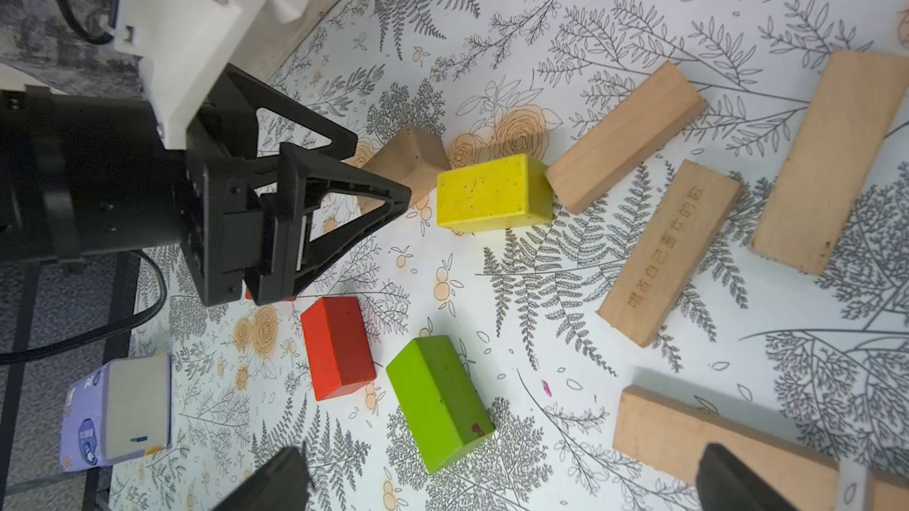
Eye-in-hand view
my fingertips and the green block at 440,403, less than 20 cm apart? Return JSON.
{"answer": true}
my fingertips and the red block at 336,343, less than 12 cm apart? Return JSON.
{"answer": false}
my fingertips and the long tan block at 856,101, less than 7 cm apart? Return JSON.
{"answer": false}
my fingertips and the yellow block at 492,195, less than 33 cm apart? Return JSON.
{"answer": true}
